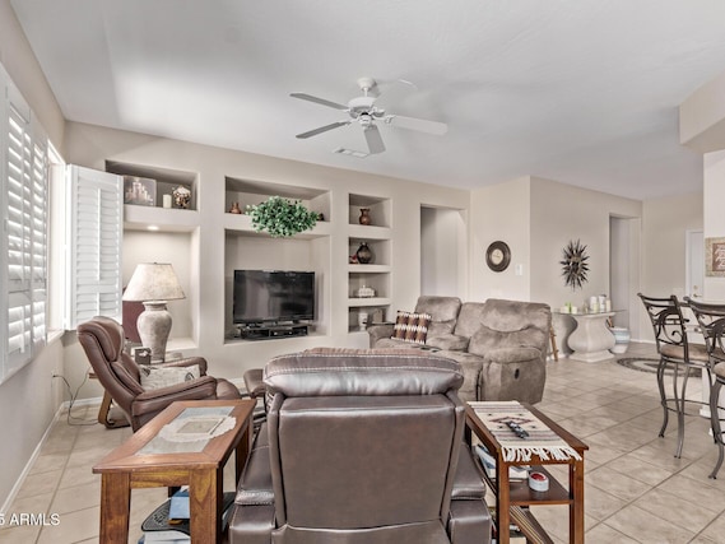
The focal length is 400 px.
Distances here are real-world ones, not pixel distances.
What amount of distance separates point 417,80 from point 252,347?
131 inches

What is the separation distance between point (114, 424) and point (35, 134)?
2.24 meters

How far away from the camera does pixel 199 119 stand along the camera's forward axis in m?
3.69

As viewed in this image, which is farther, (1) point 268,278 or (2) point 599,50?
(1) point 268,278

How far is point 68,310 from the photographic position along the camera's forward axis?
342 centimetres

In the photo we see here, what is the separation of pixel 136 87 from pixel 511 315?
12.7ft

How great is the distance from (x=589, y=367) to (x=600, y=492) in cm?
353

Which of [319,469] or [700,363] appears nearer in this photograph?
[319,469]

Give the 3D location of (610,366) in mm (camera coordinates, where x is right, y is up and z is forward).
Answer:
(3430, -1299, 5382)

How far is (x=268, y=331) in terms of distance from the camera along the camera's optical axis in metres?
4.87

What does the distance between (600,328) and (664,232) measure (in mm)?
2623

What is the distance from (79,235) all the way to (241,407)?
8.73 feet

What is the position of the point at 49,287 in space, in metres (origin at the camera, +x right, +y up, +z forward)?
(-2.60, -0.13, 3.42)

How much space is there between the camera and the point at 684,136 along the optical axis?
126 inches

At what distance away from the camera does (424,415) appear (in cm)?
114

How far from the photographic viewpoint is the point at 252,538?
3.96ft

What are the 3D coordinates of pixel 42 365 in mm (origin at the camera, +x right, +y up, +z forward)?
(-2334, -680, 3013)

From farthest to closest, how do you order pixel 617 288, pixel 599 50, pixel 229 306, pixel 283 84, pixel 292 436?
pixel 617 288
pixel 229 306
pixel 283 84
pixel 599 50
pixel 292 436

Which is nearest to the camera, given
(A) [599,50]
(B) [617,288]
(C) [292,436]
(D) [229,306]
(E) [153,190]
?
(C) [292,436]

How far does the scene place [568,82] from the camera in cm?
287

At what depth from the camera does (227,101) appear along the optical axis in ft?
10.9

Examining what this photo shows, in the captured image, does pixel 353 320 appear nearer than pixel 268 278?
No

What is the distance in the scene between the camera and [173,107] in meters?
3.46
